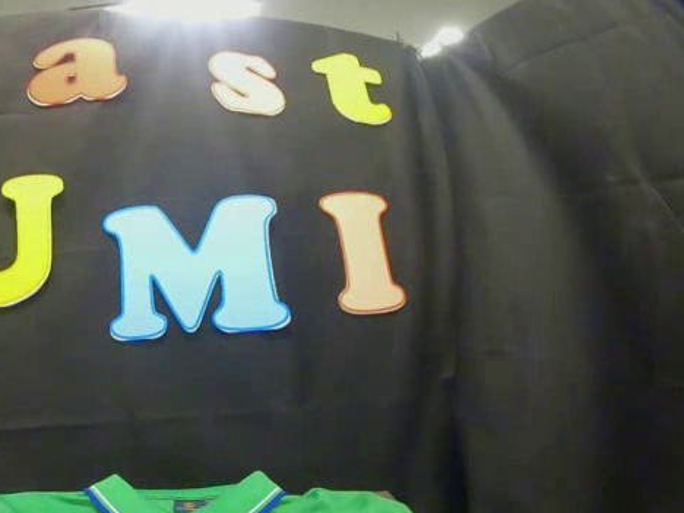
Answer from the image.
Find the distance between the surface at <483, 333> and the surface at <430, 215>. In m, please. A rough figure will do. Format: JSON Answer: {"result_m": 0.32}
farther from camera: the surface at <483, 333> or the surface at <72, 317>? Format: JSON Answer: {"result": "surface at <483, 333>"}
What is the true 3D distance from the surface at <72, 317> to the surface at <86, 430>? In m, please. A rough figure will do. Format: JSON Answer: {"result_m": 0.26}
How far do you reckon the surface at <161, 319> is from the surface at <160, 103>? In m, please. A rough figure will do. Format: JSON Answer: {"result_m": 0.56}
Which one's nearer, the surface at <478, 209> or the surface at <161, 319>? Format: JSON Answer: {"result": "surface at <161, 319>"}
